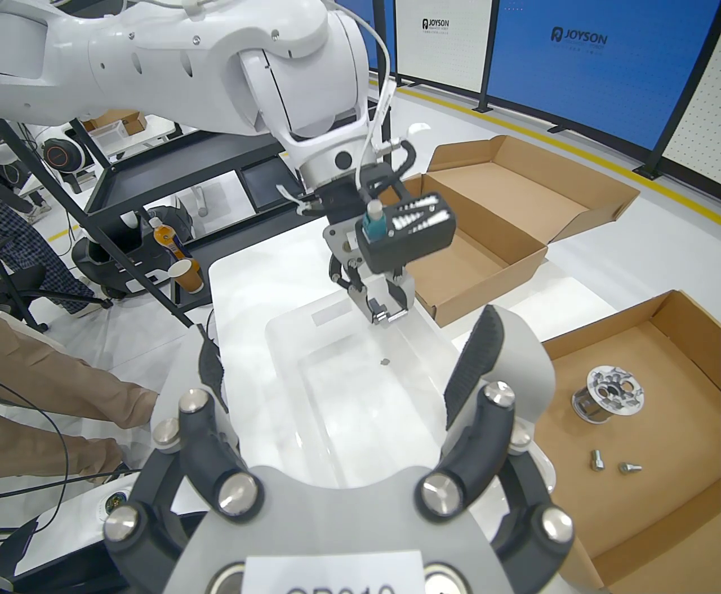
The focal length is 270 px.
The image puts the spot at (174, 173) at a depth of 28.4 inches.
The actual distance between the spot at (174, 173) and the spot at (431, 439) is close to 34.3 inches.
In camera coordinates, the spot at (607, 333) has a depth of 13.8 inches.
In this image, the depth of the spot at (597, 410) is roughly 11.2 inches.
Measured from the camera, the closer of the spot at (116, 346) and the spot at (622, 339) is the spot at (622, 339).
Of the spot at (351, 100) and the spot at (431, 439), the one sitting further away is the spot at (431, 439).
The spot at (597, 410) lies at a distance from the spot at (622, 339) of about 5.4 inches.
